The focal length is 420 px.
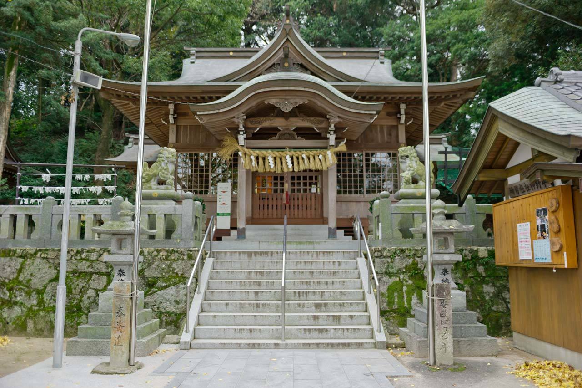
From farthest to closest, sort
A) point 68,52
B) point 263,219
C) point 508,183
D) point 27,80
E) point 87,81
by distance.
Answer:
1. point 27,80
2. point 68,52
3. point 263,219
4. point 508,183
5. point 87,81

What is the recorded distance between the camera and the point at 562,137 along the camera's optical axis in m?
5.11

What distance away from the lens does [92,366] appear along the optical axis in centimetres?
598

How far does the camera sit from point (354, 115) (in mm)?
10969

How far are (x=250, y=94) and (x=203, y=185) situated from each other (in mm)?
3751

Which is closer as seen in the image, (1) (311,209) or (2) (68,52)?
(1) (311,209)

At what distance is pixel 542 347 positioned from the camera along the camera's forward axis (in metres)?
6.40

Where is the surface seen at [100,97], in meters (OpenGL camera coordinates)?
(-11.29, 5.73, -24.75)

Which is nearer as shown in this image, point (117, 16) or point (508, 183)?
point (508, 183)

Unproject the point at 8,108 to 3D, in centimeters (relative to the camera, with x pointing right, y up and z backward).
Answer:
(-1192, 360, -1759)

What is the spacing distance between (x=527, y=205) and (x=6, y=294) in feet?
32.7

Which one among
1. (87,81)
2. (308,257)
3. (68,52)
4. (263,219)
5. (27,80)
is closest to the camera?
(87,81)

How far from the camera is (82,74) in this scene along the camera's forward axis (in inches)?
259

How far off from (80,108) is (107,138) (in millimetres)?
4969

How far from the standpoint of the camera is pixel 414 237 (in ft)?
29.3

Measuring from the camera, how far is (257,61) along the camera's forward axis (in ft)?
42.2

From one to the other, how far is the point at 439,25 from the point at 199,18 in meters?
13.7

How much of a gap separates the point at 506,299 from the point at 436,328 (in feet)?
10.5

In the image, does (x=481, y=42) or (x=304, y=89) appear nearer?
(x=304, y=89)

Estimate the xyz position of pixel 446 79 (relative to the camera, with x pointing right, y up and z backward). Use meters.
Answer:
(10.08, 7.43, -27.08)

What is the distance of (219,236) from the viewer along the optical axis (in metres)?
12.8

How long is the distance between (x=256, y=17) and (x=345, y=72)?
20448 millimetres

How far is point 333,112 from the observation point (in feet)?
36.1
